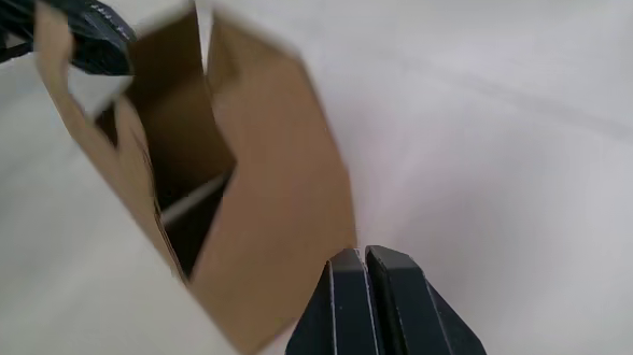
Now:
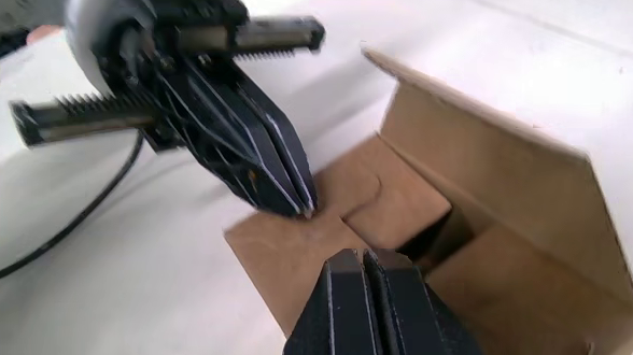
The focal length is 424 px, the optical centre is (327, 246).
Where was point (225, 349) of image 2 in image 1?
[46, 336]
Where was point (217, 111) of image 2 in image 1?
moved
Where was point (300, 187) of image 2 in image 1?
moved
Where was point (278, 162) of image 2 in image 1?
moved
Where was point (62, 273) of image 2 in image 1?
out of view
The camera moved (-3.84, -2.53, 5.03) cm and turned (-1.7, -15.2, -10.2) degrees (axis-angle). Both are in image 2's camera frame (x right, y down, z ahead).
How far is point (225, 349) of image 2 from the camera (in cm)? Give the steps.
In image 1: (46, 336)
Lens distortion: small
With the camera's turn undone = (46, 336) rotated by (1.7, 15.2, 10.2) degrees = (178, 277)
Shift in y = 277 - 349 = -72 px
Pixels from centre = 277 - 246 = 31 px
Depth = (focal length * move down - pixels from centre * move ahead) / shift = (424 * (-2.53) - 31 * 5.03) / (-72) = (-1072.72 - 155.93) / (-72) = -1228.65 / (-72) = 17.1 cm
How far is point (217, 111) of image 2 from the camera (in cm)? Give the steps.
In image 1: it moved, so can't triangulate
Estimated depth ≈ 13.6 cm
